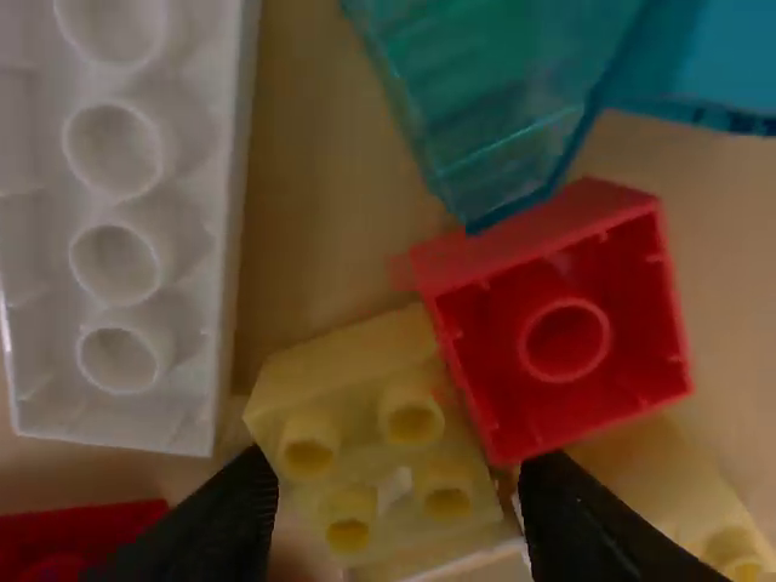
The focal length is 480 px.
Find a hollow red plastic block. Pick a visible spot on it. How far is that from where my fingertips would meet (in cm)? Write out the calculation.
Where the fingertips would meet: pixel (400, 467), depth ~ 9.5 cm
Hollow red plastic block: pixel (553, 308), depth ~ 6.5 cm
Ahead = object depth - fingertip depth = 6.5 - 9.5 = -3.0 cm
Right of the fingertips ~ 2.1 cm
Down from the fingertips ~ -3.3 cm
Total distance = sqrt(ahead**2 + right**2 + down**2) = sqrt((-3.0)**2 + 2.1**2 + (-3.3)**2) = 4.9 cm
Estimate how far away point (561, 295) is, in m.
0.065
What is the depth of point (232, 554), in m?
0.078
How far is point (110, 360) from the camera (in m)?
0.076
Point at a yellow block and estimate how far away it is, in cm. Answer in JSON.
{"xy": [645, 461], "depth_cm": 9.1}
